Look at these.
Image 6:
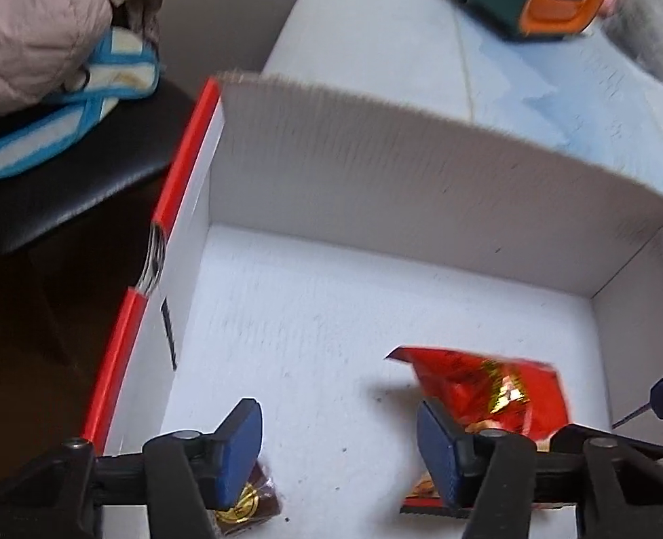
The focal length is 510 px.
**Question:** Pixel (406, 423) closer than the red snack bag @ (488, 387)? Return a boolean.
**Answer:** False

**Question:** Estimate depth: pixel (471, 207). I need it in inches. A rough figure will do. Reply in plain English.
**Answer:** The camera's distance to pixel (471, 207) comes out to 11 inches.

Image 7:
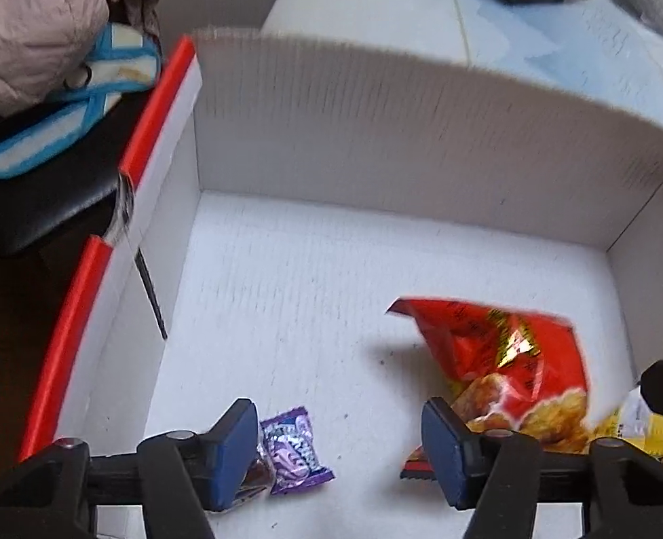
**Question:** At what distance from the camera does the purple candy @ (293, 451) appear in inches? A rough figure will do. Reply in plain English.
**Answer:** In camera coordinates, the purple candy @ (293, 451) has a depth of 8 inches.

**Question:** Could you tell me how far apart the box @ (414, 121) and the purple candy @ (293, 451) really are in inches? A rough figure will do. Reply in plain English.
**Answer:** The distance separating the box @ (414, 121) and the purple candy @ (293, 451) is roughly 7 inches.

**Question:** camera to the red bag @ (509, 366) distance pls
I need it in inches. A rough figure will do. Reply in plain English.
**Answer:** The scene depth at the red bag @ (509, 366) is 8 inches.

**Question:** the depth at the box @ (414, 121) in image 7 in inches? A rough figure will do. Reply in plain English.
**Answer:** The range from the camera to the box @ (414, 121) in image 7 is 10 inches.

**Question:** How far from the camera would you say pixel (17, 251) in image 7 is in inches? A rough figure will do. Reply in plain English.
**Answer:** Relative to the camera, pixel (17, 251) in image 7 sits at a depth of 24 inches.

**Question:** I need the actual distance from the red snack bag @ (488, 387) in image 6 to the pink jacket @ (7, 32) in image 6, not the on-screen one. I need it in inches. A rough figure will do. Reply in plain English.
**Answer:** The pink jacket @ (7, 32) in image 6 lies at a distance from the red snack bag @ (488, 387) in image 6 of about 30 inches.

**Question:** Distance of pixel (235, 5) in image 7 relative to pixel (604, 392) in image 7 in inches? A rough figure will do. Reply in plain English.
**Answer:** Measured in 3D, the distance from pixel (604, 392) in image 7 to pixel (235, 5) in image 7 is 45 inches.

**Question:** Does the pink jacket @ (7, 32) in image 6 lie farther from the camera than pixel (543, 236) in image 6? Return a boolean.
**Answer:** True

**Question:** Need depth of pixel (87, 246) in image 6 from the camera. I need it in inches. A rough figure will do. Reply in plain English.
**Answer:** The z-distance from the camera to pixel (87, 246) in image 6 is 41 inches.

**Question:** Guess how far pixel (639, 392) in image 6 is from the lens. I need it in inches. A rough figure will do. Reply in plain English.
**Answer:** The scene depth at pixel (639, 392) in image 6 is 10 inches.

